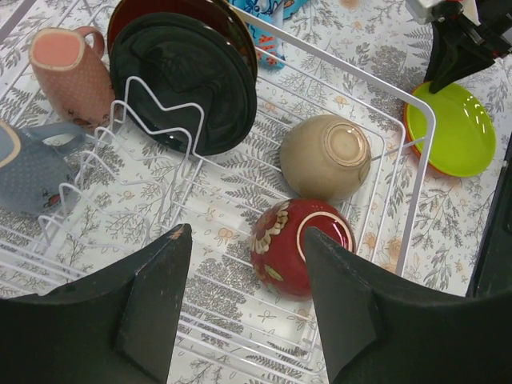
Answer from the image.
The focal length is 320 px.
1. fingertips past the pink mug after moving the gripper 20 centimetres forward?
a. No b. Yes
b. Yes
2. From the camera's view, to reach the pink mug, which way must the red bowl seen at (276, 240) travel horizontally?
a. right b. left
b. left
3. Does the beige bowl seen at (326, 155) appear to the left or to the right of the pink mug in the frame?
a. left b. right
b. right
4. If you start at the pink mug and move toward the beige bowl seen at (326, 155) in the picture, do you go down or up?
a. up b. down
b. down
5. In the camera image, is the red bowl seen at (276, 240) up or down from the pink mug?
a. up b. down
b. down
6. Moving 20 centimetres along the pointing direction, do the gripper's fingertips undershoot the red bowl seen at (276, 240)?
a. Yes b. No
b. No
